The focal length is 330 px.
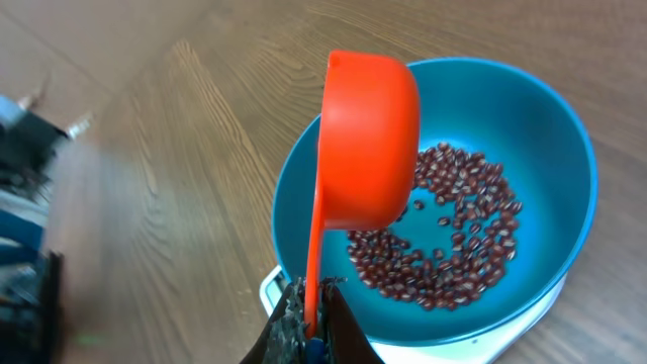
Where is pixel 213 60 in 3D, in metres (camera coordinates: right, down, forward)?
(-0.205, -0.230, 0.627)

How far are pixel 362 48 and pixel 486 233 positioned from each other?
12.04 inches

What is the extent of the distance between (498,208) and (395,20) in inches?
12.23

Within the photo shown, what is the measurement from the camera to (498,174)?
0.692ft

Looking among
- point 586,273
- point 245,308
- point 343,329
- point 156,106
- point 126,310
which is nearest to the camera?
point 343,329

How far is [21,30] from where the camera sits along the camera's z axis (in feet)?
2.21

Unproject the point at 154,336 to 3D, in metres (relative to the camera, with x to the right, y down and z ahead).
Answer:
(-0.176, 0.165, 0.344)

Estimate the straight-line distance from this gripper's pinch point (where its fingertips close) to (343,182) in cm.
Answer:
3.5

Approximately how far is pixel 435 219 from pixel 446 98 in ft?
0.27

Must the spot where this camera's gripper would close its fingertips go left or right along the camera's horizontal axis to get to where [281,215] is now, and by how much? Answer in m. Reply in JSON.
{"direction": "left", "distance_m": 0.025}

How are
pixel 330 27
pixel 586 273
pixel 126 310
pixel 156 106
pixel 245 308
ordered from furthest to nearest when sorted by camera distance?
pixel 156 106, pixel 330 27, pixel 126 310, pixel 245 308, pixel 586 273

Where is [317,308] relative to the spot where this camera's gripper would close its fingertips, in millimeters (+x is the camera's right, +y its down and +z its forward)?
(0, -5, -18)

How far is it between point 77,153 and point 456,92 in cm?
82.4

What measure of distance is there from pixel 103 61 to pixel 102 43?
40mm

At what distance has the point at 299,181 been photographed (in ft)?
0.75

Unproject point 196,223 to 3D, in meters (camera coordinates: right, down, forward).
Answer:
(-0.152, 0.054, 0.403)

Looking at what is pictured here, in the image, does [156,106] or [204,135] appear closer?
[204,135]

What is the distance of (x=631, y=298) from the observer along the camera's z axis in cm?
18.5

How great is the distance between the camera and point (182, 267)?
0.38 metres

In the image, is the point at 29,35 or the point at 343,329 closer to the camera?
the point at 343,329

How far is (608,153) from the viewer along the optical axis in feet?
0.75

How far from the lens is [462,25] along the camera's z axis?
0.36 m

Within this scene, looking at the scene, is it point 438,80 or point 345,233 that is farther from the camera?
point 345,233

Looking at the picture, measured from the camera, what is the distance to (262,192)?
375 millimetres

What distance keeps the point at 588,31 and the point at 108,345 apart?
1.891 feet

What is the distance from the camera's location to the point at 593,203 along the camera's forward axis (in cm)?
12.5

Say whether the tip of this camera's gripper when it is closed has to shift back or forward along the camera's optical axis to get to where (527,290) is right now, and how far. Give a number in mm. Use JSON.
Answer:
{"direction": "forward", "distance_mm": 65}
